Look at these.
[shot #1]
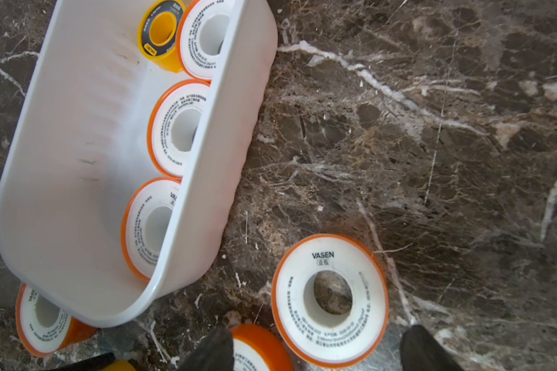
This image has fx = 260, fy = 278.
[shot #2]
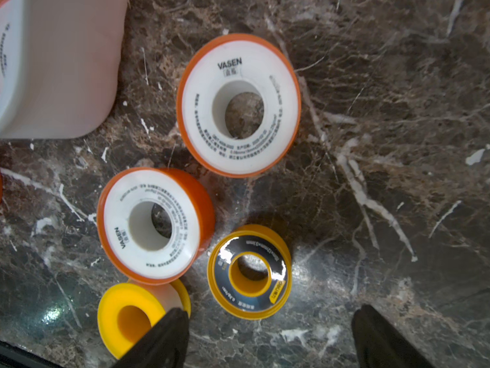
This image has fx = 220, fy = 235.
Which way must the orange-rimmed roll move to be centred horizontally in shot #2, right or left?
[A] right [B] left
A
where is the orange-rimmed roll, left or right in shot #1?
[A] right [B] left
B
